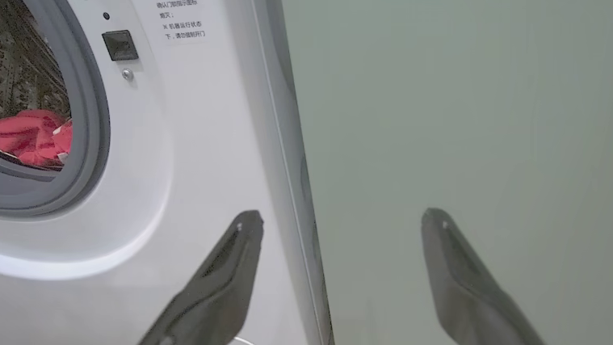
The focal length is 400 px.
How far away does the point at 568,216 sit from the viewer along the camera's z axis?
0.348 m

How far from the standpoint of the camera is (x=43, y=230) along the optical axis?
493mm

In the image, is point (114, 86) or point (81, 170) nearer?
point (114, 86)

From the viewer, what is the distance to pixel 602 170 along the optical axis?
1.042 feet

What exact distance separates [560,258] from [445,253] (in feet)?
1.215

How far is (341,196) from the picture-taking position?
0.377 m

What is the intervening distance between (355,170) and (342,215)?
54 millimetres

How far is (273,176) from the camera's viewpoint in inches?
14.48

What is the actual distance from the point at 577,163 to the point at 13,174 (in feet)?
2.104

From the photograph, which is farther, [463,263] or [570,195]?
[570,195]

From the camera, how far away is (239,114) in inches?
13.06

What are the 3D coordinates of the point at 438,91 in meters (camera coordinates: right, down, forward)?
(0.104, -0.064, 0.307)

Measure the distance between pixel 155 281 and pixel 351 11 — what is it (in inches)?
14.63

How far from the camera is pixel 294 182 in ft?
1.258

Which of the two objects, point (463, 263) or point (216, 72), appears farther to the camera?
point (216, 72)

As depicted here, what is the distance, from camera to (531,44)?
0.276 m

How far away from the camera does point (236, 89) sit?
321 mm

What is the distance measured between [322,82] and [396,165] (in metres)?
0.098

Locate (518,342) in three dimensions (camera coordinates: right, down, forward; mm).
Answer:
(38, 30, 65)

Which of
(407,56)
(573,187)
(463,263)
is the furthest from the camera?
(573,187)

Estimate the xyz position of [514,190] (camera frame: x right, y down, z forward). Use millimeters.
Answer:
(189, 16, 342)

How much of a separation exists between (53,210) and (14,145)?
13.9 cm

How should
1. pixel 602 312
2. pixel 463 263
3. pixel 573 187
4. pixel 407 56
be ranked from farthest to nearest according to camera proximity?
pixel 602 312 → pixel 573 187 → pixel 407 56 → pixel 463 263
